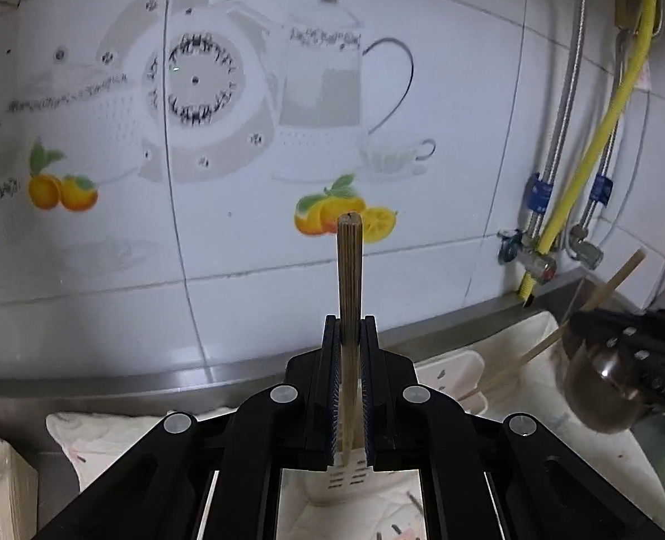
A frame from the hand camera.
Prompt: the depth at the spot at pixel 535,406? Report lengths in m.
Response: approx. 0.42 m

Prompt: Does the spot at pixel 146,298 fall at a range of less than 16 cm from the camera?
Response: no

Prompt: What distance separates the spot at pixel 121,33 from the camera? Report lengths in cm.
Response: approx. 16 cm

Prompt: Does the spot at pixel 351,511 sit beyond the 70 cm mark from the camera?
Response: no

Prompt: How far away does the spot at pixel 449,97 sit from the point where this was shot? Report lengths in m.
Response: approx. 0.27 m

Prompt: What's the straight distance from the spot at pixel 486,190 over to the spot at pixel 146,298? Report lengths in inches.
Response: approx. 14 in

